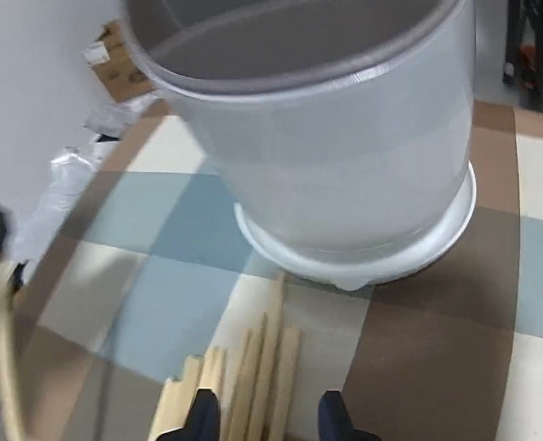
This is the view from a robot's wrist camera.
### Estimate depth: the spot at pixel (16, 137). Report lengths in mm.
813 millimetres.

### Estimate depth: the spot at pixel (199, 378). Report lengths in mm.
142 millimetres.

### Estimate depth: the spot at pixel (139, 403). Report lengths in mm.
142 millimetres.

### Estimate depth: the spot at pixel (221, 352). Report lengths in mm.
147 millimetres.

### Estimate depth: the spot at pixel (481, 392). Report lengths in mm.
107 millimetres.

